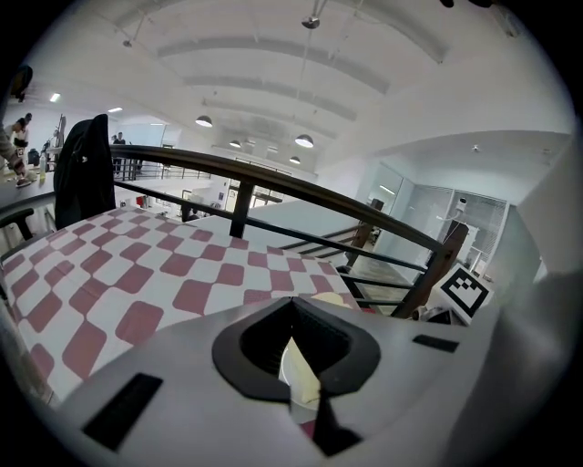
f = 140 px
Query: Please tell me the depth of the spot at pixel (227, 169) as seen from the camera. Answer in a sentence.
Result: From where the picture was taken, the spot at pixel (227, 169) is about 19.6 inches away.
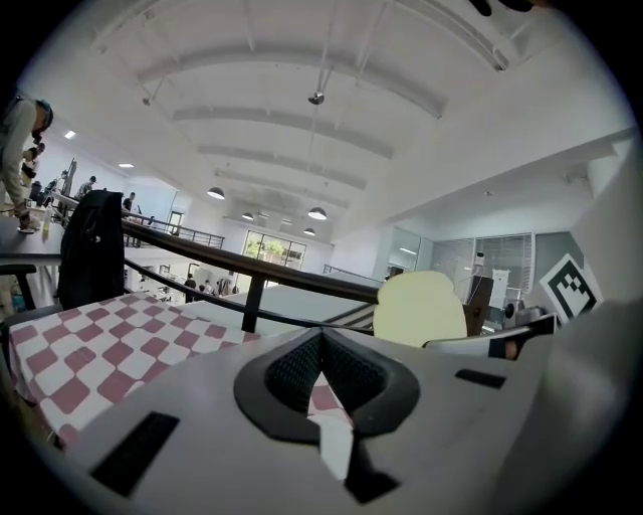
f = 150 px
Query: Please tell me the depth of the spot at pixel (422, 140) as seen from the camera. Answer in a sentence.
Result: From where the picture was taken, the spot at pixel (422, 140) is about 75.5 inches away.
